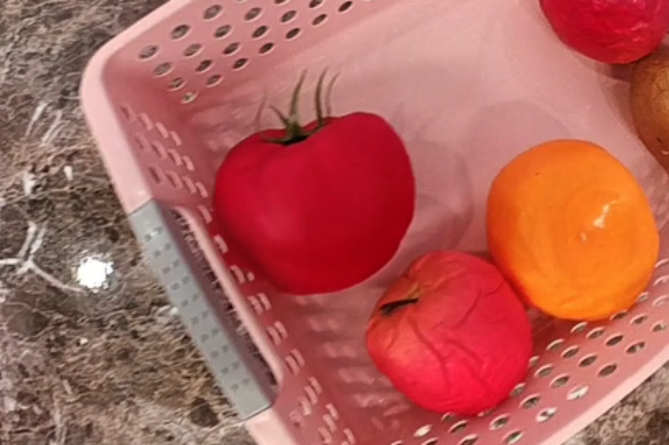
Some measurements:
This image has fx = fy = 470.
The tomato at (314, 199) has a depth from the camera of 160 millimetres.
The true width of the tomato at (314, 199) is 72 millimetres.
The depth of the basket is 225 millimetres.
